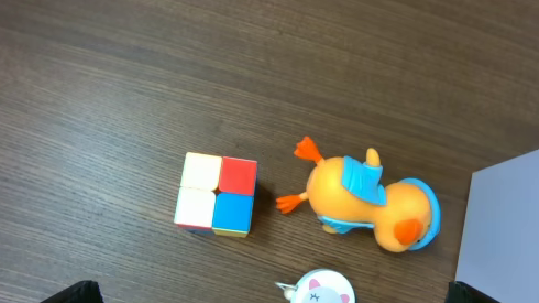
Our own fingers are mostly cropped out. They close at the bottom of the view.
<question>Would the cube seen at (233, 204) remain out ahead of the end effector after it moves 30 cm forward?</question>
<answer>no</answer>
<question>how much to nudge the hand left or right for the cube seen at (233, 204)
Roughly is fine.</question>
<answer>Looks like 3 cm to the left.</answer>
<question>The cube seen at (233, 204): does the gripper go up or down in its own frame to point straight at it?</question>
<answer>It's down in the gripper's frame.</answer>
